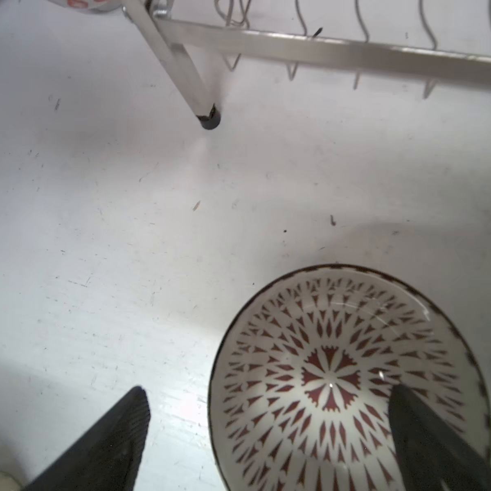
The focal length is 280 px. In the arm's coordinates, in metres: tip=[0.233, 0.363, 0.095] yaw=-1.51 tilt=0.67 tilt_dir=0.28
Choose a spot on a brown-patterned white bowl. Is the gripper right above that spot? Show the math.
Brown-patterned white bowl: at (337, 333)
Spot straight below the gripper: (288, 355)
Error right in the image: about 0.030 m
Error up in the image: about 0.011 m
Image right, in the arm's axes = (cos(yaw), sin(yaw)) = (cos(-1.51), sin(-1.51)) = (0.061, -0.998)
Image up, in the arm's axes = (-sin(yaw), cos(yaw)) = (0.998, 0.061)
Move = error right * image right + error up * image up = 0.030 * (0.061, -0.998) + 0.011 * (0.998, 0.061) = (0.013, -0.029) m
Target = tip + move = (0.233, 0.363) + (0.013, -0.029) = (0.246, 0.334) m
Distance to move = sqrt(0.013^2 + (-0.029)^2) = 0.032 m
Lined up (within 0.02 m)? 0.032 >= 0.02, so no
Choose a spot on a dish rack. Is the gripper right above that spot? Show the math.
Dish rack: at (485, 72)
Spot straight below the gripper: (288, 355)
Error right in the image: about 0.083 m
Error up in the image: about 0.109 m
Image right, in the arm's axes = (cos(yaw), sin(yaw)) = (cos(-1.51), sin(-1.51)) = (0.061, -0.998)
Image up, in the arm's axes = (-sin(yaw), cos(yaw)) = (0.998, 0.061)
Move = error right * image right + error up * image up = 0.083 * (0.061, -0.998) + 0.109 * (0.998, 0.061) = (0.114, -0.076) m
Target = tip + move = (0.233, 0.363) + (0.114, -0.076) = (0.347, 0.287) m
Distance to move = sqrt(0.114^2 + (-0.076)^2) = 0.137 m
Lined up (within 0.02 m)? 0.137 >= 0.02, so no
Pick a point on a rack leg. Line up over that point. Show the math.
Rack leg: at (171, 53)
Spot straight below the gripper: (288, 355)
Error right in the image: about -0.054 m
Error up in the image: about 0.151 m
Image right, in the arm's axes = (cos(yaw), sin(yaw)) = (cos(-1.51), sin(-1.51)) = (0.061, -0.998)
Image up, in the arm's axes = (-sin(yaw), cos(yaw)) = (0.998, 0.061)
Move = error right * image right + error up * image up = -0.054 * (0.061, -0.998) + 0.151 * (0.998, 0.061) = (0.147, 0.063) m
Target = tip + move = (0.233, 0.363) + (0.147, 0.063) = (0.380, 0.426) m
Distance to move = sqrt(0.147^2 + 0.063^2) = 0.160 m
Lined up to begin with (within 0.02 m)? 0.160 >= 0.02, so no
